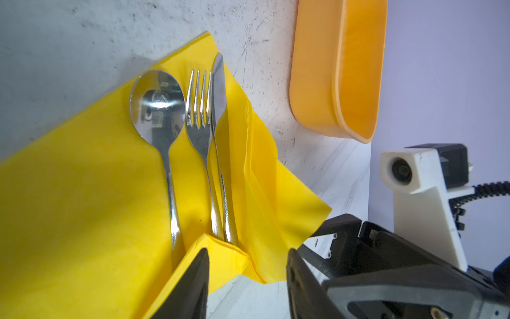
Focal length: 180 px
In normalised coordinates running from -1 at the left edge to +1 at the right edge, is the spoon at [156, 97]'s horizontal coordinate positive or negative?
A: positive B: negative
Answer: B
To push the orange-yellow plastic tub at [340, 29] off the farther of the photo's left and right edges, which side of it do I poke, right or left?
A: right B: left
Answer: A
